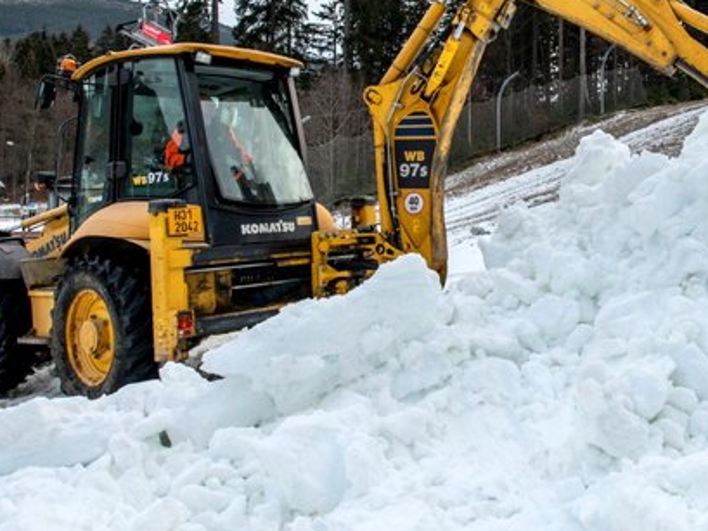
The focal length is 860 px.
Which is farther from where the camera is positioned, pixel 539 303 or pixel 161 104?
pixel 161 104

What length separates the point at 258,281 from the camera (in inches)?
266

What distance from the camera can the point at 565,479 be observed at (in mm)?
3923

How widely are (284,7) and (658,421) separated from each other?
117 feet

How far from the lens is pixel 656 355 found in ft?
14.0

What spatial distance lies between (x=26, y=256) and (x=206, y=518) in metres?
4.77

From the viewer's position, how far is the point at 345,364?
16.3ft

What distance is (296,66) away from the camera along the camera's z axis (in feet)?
24.1

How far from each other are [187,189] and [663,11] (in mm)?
3722

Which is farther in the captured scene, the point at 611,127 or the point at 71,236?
the point at 611,127

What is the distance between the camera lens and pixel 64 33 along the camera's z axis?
8178 cm

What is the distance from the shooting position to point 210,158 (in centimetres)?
658

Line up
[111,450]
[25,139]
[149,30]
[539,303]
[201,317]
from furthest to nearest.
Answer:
1. [25,139]
2. [149,30]
3. [201,317]
4. [539,303]
5. [111,450]

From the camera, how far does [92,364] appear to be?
22.7 ft

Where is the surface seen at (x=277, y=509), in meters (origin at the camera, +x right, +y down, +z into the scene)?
(-0.31, 1.07, 4.05)

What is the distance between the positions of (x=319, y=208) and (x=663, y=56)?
120 inches

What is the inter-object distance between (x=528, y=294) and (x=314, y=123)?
2605cm

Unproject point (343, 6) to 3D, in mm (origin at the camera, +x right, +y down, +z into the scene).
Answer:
(-417, -11051, 36206)

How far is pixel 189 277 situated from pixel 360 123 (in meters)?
23.3

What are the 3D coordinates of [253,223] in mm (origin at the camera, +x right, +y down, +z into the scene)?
(-725, -328, 6652)

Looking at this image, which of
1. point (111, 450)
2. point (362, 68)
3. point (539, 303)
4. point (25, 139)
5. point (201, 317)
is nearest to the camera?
point (111, 450)

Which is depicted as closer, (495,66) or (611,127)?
(611,127)

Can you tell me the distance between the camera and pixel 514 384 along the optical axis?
15.7 feet
